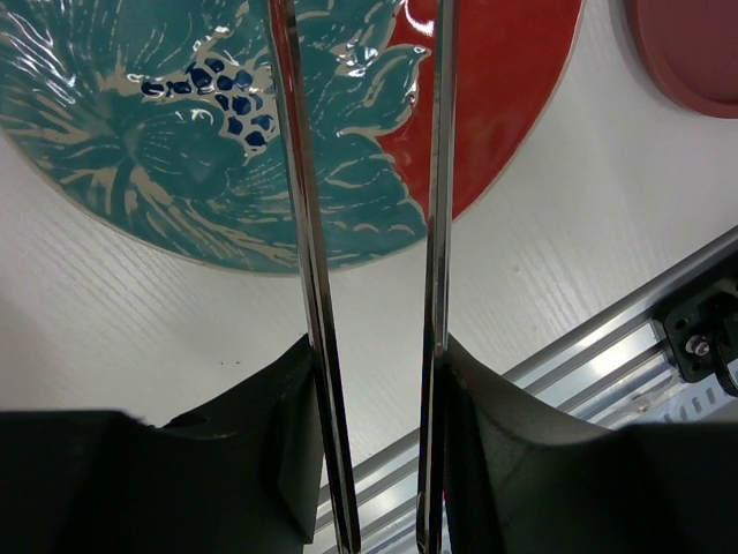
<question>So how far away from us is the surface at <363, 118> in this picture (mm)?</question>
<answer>182 mm</answer>
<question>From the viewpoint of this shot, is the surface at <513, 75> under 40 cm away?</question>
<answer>yes</answer>
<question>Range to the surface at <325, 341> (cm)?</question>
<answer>11.8 cm</answer>
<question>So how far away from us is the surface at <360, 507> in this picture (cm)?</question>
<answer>29.4 cm</answer>
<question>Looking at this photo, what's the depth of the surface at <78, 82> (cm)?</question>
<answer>15.5 cm</answer>
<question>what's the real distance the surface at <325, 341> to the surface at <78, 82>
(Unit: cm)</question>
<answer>12.9 cm</answer>
